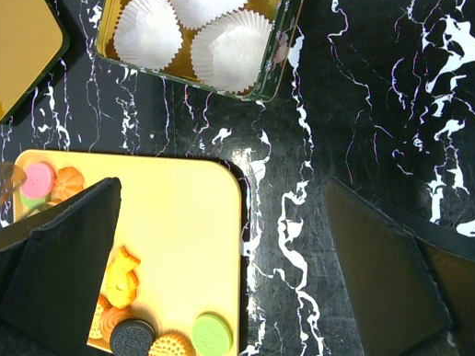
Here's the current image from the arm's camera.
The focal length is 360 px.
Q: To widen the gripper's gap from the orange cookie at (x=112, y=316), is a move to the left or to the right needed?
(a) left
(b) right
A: b
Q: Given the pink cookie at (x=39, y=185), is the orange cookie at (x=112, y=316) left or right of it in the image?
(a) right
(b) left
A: a
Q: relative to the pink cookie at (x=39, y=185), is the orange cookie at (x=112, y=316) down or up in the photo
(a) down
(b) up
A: a
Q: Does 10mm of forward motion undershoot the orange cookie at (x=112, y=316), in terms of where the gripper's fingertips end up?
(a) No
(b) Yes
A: b
